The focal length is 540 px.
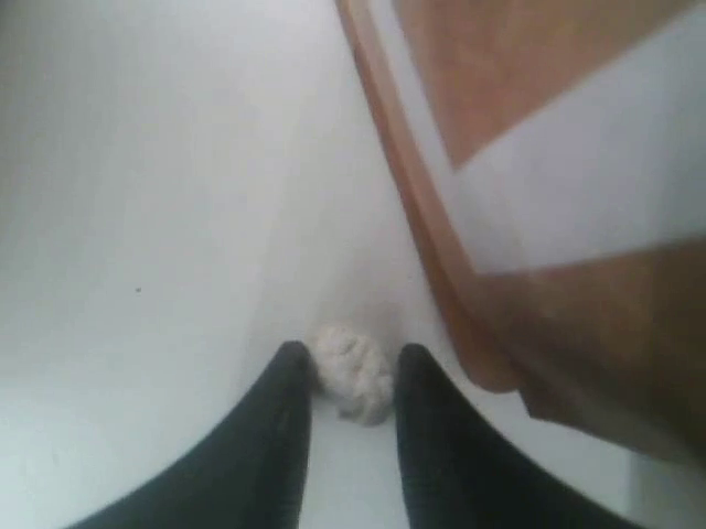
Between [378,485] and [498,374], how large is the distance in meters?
0.04

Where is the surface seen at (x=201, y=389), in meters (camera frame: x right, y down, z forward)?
(-0.035, 0.035, 0.129)

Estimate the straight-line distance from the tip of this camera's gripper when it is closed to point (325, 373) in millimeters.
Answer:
6

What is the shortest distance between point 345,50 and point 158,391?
0.308 feet

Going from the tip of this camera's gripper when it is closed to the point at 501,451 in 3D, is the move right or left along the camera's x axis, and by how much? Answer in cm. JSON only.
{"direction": "right", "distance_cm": 2.2}

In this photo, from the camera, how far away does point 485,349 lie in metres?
0.13

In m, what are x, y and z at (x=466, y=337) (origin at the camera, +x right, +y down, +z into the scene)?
(0.027, 0.023, 0.128)

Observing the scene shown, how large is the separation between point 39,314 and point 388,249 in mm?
85

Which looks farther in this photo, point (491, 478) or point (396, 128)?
point (396, 128)

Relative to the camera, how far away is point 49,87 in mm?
136

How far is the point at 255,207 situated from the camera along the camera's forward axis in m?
0.13

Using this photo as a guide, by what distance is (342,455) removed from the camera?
0.415 feet

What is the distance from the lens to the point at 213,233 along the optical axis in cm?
13.2

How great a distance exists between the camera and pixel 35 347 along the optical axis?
0.13m

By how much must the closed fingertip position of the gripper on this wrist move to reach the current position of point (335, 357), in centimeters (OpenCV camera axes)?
(-0.3, -0.6, 0.1)

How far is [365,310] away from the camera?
5.09 inches

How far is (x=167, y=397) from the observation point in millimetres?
129

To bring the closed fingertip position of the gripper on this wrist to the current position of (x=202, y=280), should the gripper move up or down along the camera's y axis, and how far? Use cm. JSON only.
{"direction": "up", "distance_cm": 2.2}

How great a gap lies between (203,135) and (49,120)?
1.51 inches

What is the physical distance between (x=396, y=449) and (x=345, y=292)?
3.8 cm

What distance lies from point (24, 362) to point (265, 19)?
10.1 centimetres

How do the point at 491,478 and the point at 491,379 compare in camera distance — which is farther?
the point at 491,379

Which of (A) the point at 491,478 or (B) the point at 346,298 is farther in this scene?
(B) the point at 346,298

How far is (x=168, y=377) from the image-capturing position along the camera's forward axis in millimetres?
129

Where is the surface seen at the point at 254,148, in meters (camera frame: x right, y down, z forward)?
(-0.024, -0.023, 0.133)
